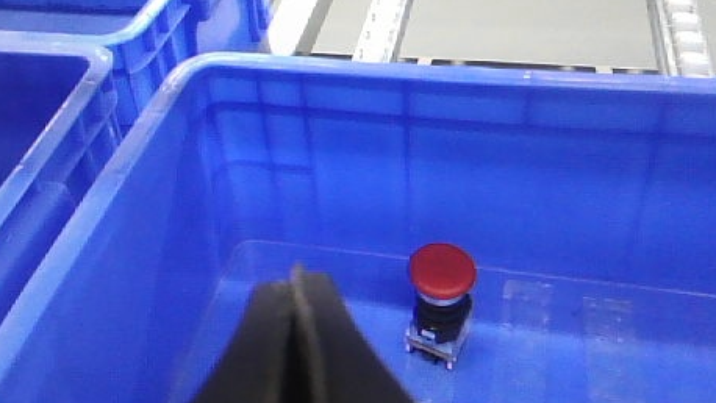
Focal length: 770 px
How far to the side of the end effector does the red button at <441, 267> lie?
Right 0.089 m
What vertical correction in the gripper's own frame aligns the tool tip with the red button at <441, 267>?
Down 0.162 m
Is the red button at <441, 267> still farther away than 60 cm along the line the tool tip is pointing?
Nope
